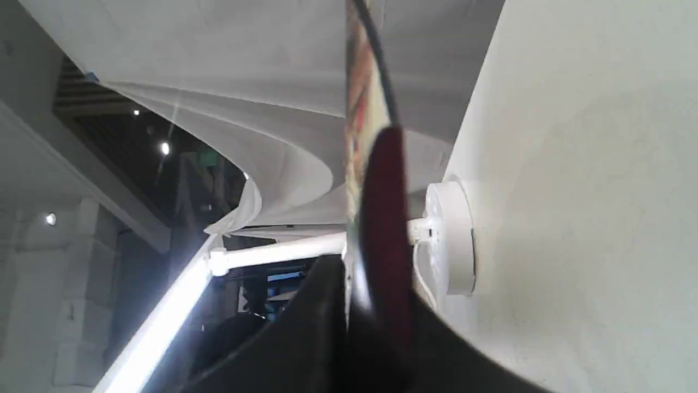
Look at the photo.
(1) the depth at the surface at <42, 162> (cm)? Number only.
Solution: 404.6
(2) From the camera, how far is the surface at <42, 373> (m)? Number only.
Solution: 4.492
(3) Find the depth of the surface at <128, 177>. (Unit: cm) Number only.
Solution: 503.1
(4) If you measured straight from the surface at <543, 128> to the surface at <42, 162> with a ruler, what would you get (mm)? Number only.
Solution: 4537
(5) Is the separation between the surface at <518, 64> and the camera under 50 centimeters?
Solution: Yes.
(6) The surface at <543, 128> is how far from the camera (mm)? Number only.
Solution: 346
